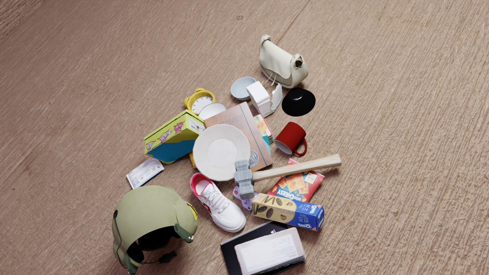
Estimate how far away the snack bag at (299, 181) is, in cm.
107.6
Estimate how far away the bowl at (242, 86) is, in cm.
136.0
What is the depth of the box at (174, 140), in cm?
123.6
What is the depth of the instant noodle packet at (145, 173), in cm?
130.0
